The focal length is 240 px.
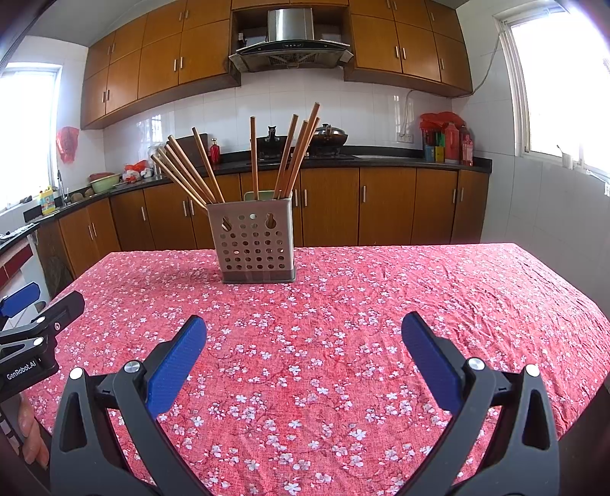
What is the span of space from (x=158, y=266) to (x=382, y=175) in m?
1.330

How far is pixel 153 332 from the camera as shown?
0.843 feet

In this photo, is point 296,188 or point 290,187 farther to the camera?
point 296,188

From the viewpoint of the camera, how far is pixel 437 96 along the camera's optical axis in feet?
5.266

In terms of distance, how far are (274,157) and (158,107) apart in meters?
1.301

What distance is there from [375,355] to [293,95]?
193.8 cm

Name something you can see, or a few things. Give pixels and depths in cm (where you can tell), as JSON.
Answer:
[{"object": "perforated holder", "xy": [256, 242], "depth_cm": 35.3}, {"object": "chopsticks", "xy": [254, 159]}, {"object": "floral cloth", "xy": [343, 343], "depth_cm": 25.1}]

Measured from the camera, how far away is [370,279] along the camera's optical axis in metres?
0.378

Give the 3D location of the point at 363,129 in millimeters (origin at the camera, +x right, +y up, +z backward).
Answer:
(491, 983, -1749)

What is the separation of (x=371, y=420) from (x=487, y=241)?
1974 millimetres

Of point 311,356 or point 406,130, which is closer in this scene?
point 311,356

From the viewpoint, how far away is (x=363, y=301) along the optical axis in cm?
32.4

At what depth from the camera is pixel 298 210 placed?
144.7 centimetres

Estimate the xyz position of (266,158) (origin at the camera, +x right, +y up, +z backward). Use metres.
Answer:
(-0.261, 0.616, -1.524)

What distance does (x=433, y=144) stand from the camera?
1670 millimetres

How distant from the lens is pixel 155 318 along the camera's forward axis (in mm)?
285

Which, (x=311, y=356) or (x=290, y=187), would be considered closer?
(x=311, y=356)

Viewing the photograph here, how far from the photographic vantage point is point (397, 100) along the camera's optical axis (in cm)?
164.4
